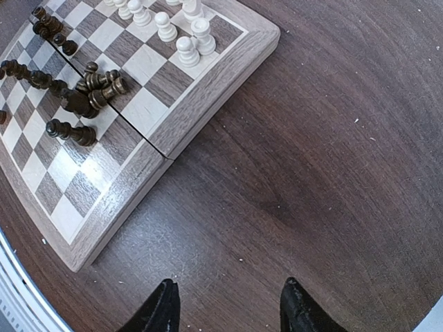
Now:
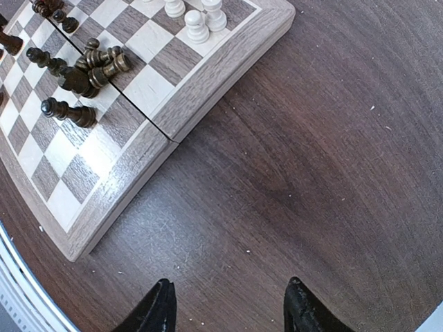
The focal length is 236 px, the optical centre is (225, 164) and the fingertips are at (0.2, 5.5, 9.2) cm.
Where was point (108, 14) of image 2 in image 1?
[105, 38]
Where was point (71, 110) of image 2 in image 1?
[73, 130]
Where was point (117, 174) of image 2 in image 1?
[117, 190]
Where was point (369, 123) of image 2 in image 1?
[354, 135]
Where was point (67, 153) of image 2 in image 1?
[69, 170]
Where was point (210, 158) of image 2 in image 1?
[203, 173]
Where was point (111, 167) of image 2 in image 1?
[111, 183]
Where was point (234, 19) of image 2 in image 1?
[223, 42]
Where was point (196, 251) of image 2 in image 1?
[192, 260]
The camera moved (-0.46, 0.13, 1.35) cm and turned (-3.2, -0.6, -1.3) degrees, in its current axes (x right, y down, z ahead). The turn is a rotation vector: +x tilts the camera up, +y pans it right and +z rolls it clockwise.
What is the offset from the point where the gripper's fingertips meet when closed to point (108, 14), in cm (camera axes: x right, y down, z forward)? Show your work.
In image 1: (105, 38)
Lens distortion: too large to triangulate
Depth ≈ 16.1 cm
Right of the camera ≈ -10.3 cm
Down from the camera ≈ -13.2 cm
From the fingertips = (right, down, depth) - fingertips = (-10.3, -13.2, 16.1) - (0.2, 5.5, 9.2) = (-10.5, -18.7, 6.9) cm
Would closing now pinch that exact spot? no
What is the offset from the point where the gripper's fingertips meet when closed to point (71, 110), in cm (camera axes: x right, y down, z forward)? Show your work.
In image 1: (73, 130)
Lens distortion: too large to triangulate
Depth ≈ 13.4 cm
Right of the camera ≈ -10.4 cm
Down from the camera ≈ -3.7 cm
From the fingertips = (right, down, depth) - fingertips = (-10.4, -3.7, 13.4) - (0.2, 5.5, 9.2) = (-10.6, -9.2, 4.2) cm
Would closing now pinch that exact spot? no
